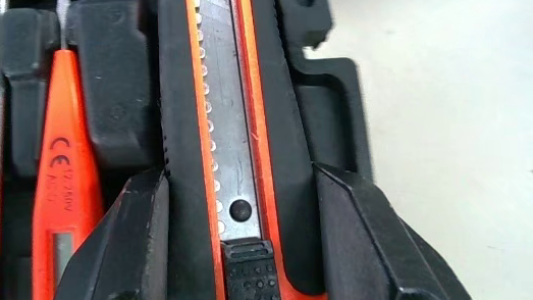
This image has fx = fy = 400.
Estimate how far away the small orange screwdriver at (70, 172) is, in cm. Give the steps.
Actual size ~ 1.5 cm
Edge pixels: (39, 169), (97, 175)
Apparent size = sqrt((97 - 39)**2 + (175 - 169)**2) = 58 px
Depth = focal length * actual size / apparent size = 400 * 1.5 / 58 = 10.3 cm
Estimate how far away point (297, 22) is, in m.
0.107
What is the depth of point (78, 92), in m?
0.107
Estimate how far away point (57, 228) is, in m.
0.097
